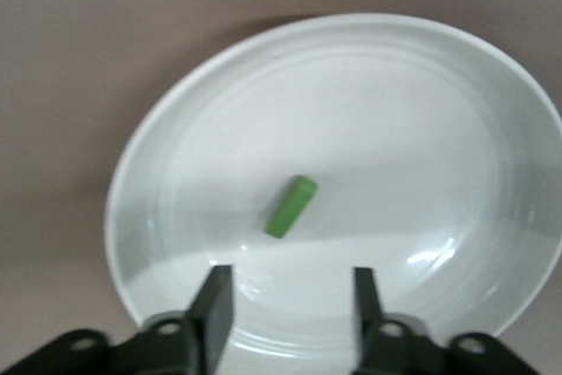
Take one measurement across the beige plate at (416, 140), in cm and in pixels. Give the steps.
Physical size ≈ 19.4 cm
Opposite edges: (117, 291), (557, 111)
Size in pixels = √((557 - 117)² + (291 - 111)²) = 475 px
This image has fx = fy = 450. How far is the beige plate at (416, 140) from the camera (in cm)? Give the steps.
Distance from the camera = focal length × physical size / size in pixels = 450 × 19.4 / 475 = 18.4 cm
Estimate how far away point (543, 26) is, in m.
0.191
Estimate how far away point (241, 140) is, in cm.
18.8
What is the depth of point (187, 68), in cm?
17.8
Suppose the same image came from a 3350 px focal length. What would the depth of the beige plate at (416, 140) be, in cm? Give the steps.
Distance from the camera = focal length × physical size / size in pixels = 3350 × 19.4 / 475 = 136.8 cm
